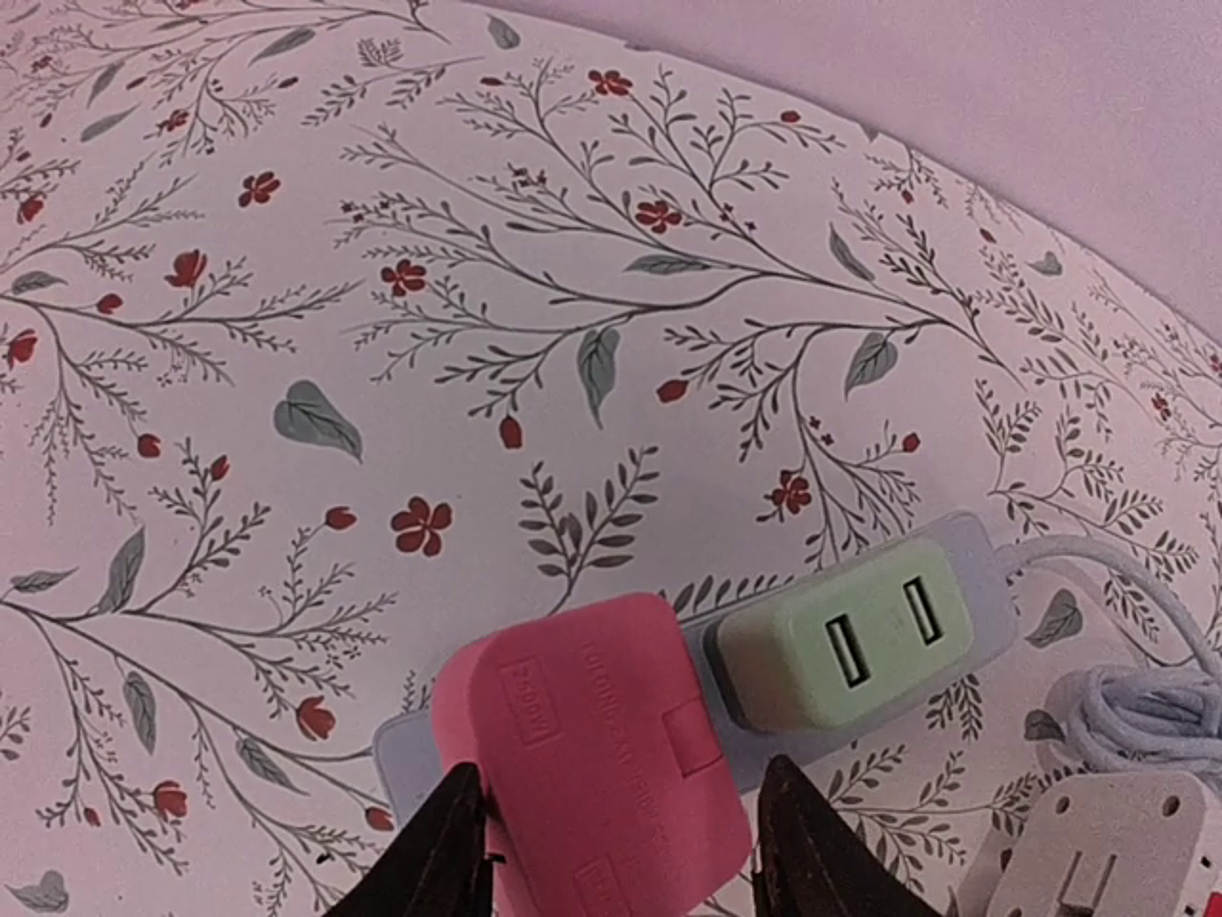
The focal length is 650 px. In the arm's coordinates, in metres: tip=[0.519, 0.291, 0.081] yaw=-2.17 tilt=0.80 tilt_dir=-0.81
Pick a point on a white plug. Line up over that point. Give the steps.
White plug: pixel (1117, 845)
Spot straight below the gripper: (601, 776)
Gap right in the image ~ 0.131 m
Gap up in the image ~ -0.041 m
Image right, in the arm's axes = (cos(yaw), sin(yaw)) = (cos(-2.17), sin(-2.17)) = (-0.564, -0.826)
Image up, in the arm's axes = (-sin(yaw), cos(yaw)) = (0.826, -0.564)
Move = gap right * image right + gap up * image up = 0.131 * (-0.564, -0.826) + (-0.041) * (0.826, -0.564) = (-0.108, -0.085) m
Target = tip + move = (0.519, 0.291) + (-0.108, -0.085) = (0.411, 0.206) m
Length of the move = sqrt((-0.108)**2 + (-0.085)**2) = 0.137 m
Lined up before moving (within 0.02 m)? 0.137 >= 0.02, so no
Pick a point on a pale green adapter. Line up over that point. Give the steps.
Pale green adapter: pixel (850, 639)
Spot straight below the gripper: (601, 776)
Gap right in the image ~ 0.040 m
Gap up in the image ~ 0.023 m
Image right, in the arm's axes = (cos(yaw), sin(yaw)) = (cos(-2.17), sin(-2.17)) = (-0.564, -0.826)
Image up, in the arm's axes = (-sin(yaw), cos(yaw)) = (0.826, -0.564)
Move = gap right * image right + gap up * image up = 0.040 * (-0.564, -0.826) + 0.023 * (0.826, -0.564) = (-0.004, -0.046) m
Target = tip + move = (0.519, 0.291) + (-0.004, -0.046) = (0.515, 0.245) m
Length of the move = sqrt((-0.004)**2 + (-0.046)**2) = 0.046 m
Lined up before moving (within 0.02 m)? 0.046 >= 0.02, so no
